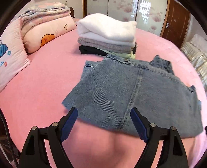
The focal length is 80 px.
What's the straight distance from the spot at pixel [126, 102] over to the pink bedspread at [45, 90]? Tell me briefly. It comes to 0.238 m.
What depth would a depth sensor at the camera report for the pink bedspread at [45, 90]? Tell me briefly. Looks like 0.203 m.
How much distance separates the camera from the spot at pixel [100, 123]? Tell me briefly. Its depth is about 0.150 m.
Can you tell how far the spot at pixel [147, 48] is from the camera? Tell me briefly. Depth: 0.418 m.
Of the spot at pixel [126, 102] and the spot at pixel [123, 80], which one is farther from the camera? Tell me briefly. That's the spot at pixel [123, 80].
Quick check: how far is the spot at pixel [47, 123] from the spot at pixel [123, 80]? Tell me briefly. Approximately 0.233 m.
